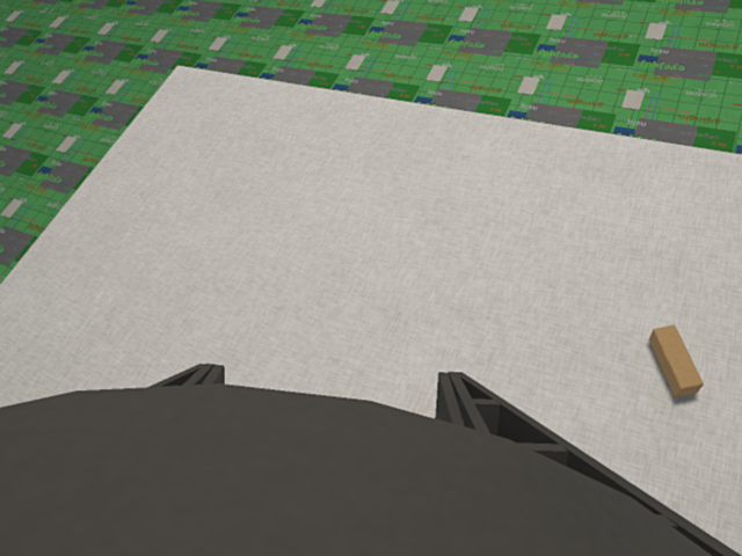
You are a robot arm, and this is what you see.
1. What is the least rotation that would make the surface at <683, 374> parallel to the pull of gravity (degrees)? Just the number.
89
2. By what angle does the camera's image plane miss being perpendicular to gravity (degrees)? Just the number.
33
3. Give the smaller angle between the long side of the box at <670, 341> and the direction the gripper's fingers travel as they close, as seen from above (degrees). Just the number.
80
